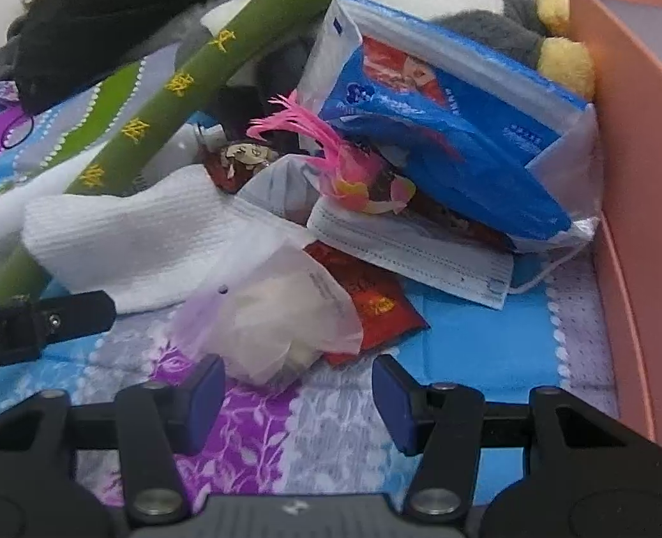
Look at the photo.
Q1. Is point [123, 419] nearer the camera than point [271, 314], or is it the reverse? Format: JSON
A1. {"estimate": "point [123, 419]"}

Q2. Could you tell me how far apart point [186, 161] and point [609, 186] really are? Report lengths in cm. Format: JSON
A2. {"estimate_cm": 25.2}

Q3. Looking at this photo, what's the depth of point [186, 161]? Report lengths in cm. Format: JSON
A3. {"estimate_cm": 29.7}

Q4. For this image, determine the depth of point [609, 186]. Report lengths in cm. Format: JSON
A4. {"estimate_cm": 19.7}

